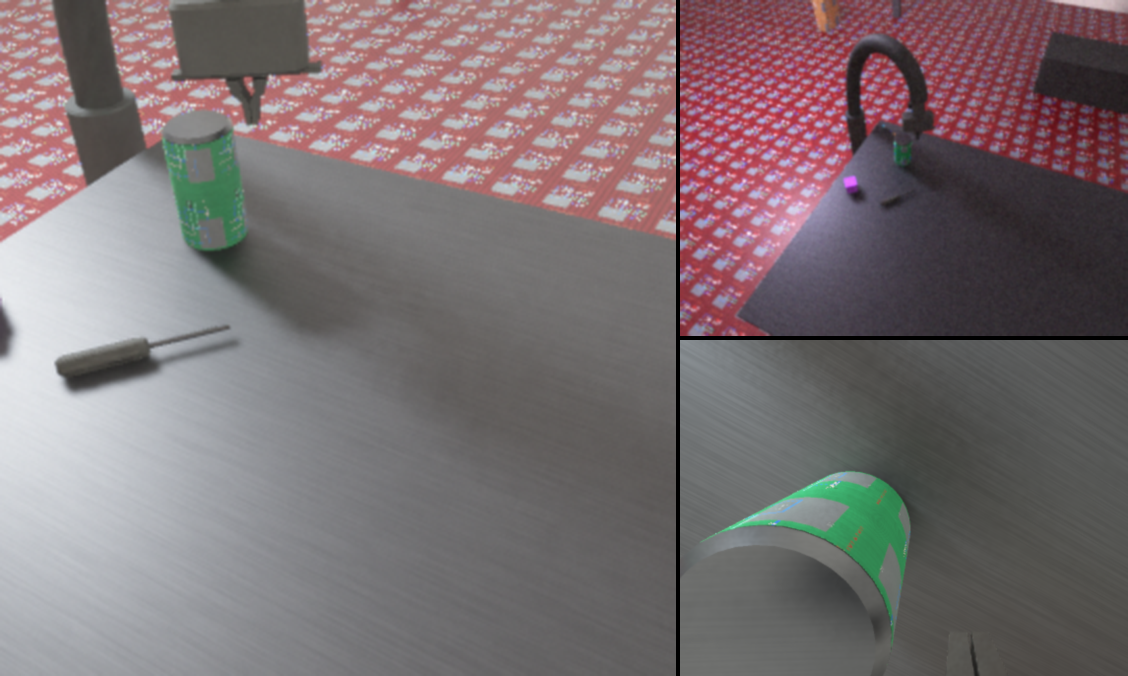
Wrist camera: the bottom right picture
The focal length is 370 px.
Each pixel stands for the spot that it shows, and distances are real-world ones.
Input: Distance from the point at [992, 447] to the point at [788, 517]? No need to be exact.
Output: About 0.13 m.
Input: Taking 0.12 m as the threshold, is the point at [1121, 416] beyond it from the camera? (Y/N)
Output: Y.
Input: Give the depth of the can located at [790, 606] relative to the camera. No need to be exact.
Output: About 0.10 m.
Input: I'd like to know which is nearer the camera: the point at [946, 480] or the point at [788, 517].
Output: The point at [788, 517].
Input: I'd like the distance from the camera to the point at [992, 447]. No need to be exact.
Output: About 0.21 m.
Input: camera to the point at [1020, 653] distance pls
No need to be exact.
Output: About 0.23 m.
